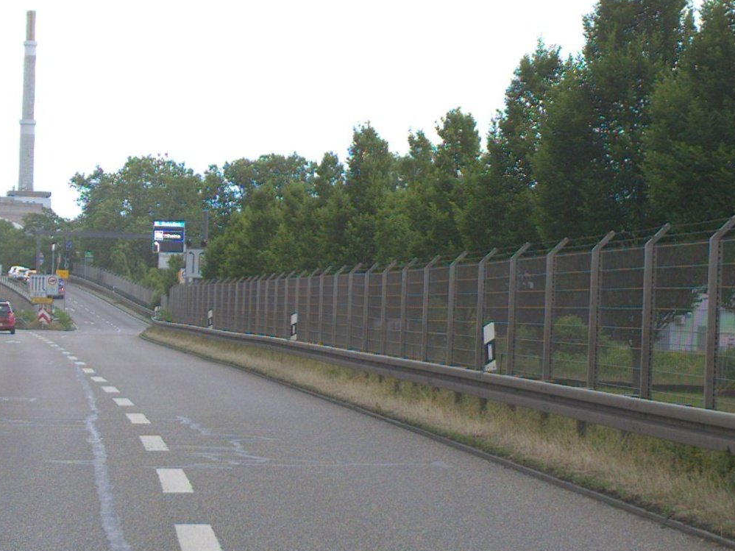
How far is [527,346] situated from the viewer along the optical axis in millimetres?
33127

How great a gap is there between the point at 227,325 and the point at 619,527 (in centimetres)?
5922

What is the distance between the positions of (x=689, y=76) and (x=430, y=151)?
83.1ft

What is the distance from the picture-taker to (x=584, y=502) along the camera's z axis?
20043 millimetres

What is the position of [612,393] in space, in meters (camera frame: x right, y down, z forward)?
(2.45, 1.18, 25.38)

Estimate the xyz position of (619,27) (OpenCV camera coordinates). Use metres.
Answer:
(3.86, -3.77, 38.91)

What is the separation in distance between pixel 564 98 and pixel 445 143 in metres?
16.2

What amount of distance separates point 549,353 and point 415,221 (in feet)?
101

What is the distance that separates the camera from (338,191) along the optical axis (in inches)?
3079

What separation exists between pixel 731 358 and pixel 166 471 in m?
5.22

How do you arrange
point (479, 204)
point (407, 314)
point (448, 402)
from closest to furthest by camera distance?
point (448, 402)
point (407, 314)
point (479, 204)

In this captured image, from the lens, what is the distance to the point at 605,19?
39.0m

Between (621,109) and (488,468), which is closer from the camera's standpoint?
(488,468)

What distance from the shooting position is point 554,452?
24.2m

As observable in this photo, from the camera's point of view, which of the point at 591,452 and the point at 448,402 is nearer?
the point at 591,452

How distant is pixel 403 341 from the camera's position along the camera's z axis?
44.9m

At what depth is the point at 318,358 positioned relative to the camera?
53.4 m

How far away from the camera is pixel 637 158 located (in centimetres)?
3758

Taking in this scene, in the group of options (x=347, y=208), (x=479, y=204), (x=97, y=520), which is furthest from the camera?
(x=347, y=208)

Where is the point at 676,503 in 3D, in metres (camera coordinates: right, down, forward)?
(2.26, 1.66, 18.53)

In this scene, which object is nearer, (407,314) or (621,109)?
(621,109)

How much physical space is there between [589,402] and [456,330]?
48.9 feet

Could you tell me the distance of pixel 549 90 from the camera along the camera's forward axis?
1847 inches
